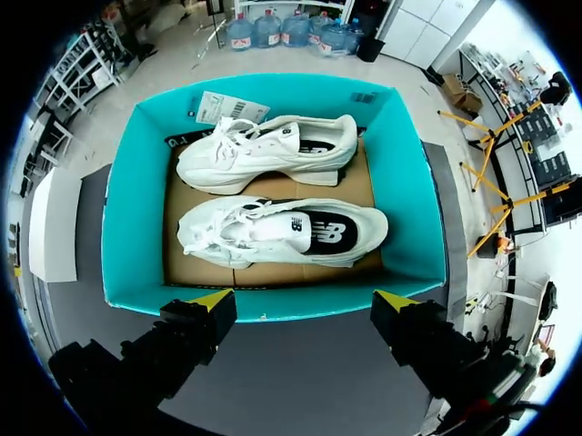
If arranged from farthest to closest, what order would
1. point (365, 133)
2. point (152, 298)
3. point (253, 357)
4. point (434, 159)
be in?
point (434, 159) > point (365, 133) > point (253, 357) > point (152, 298)

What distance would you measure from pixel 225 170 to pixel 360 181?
232 mm

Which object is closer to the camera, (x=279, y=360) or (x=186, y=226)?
(x=186, y=226)

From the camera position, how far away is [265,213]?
220mm

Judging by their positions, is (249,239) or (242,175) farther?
(242,175)

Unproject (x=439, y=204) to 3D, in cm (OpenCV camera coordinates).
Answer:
(31.9, -4.4, 36.9)

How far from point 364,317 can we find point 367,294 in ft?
0.508

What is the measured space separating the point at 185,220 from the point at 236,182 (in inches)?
3.84

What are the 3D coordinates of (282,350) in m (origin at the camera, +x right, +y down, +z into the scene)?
(-0.039, 0.221, 0.279)

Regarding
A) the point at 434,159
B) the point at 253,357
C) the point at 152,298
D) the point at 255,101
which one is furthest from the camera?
the point at 434,159

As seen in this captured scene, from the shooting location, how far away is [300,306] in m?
0.171

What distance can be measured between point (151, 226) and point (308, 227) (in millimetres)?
257

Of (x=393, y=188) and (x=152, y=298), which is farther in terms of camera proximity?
(x=393, y=188)

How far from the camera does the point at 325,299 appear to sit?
190 mm

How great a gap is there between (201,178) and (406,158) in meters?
0.297

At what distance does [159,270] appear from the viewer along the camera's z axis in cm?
25.1

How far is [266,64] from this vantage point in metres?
1.322

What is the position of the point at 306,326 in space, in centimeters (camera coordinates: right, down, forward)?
(0.2, 17.5, 29.1)

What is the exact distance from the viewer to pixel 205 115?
24.1 cm

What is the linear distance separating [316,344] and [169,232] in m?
0.330

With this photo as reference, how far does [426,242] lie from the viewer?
7.93 inches

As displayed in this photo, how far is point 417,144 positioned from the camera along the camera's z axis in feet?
0.644

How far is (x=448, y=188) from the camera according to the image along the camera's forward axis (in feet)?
1.259
